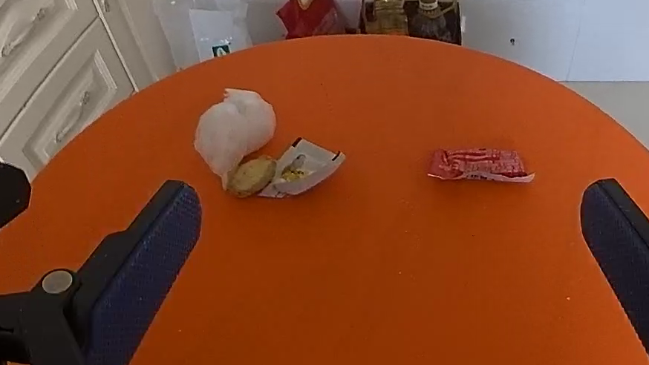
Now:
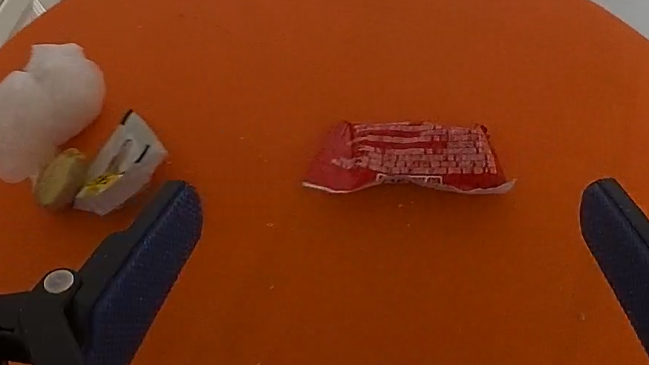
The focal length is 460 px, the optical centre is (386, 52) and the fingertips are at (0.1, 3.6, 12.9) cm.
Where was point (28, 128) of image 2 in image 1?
[237, 139]
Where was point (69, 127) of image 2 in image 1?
[255, 143]
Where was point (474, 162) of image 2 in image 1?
[513, 166]
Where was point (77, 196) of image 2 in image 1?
[268, 185]
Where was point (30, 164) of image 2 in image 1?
[230, 165]
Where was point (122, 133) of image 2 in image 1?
[293, 151]
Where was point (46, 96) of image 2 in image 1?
[245, 121]
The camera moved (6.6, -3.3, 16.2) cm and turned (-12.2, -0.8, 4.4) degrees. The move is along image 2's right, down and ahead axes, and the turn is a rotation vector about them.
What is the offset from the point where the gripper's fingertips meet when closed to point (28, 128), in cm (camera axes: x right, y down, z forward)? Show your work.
Same point in image 1: (237, 139)
Lens distortion: too large to triangulate
Estimated depth ≈ 16.7 cm
Right of the camera ≈ -17.0 cm
Down from the camera ≈ 3.6 cm
Offset = (right, down, depth) - fingertips = (-17.0, 3.6, 16.7) - (0.1, 3.6, 12.9) = (-17.1, 0.0, 3.8) cm
Between the fingers? no
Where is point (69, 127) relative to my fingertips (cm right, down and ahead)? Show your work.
Same point in image 1: (255, 143)
Lens distortion: too large to triangulate
Estimated depth ≈ 18.7 cm
Right of the camera ≈ -15.8 cm
Down from the camera ≈ 3.7 cm
Offset = (right, down, depth) - fingertips = (-15.8, 3.7, 18.7) - (0.1, 3.6, 12.9) = (-15.9, 0.1, 5.8) cm
Between the fingers? no
